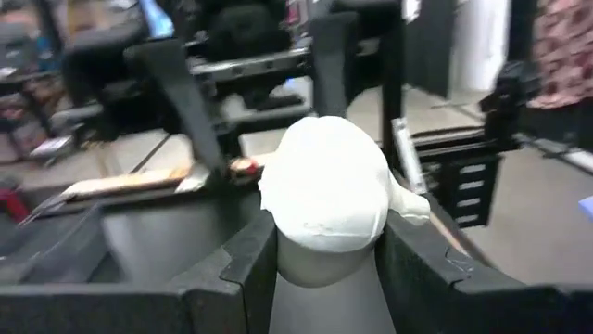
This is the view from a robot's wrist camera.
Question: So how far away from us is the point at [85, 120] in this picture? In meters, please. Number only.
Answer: 0.93

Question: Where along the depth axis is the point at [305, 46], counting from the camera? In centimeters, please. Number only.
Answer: 19

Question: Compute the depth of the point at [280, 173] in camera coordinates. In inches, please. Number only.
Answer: 4

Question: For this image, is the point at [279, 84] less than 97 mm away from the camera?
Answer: no

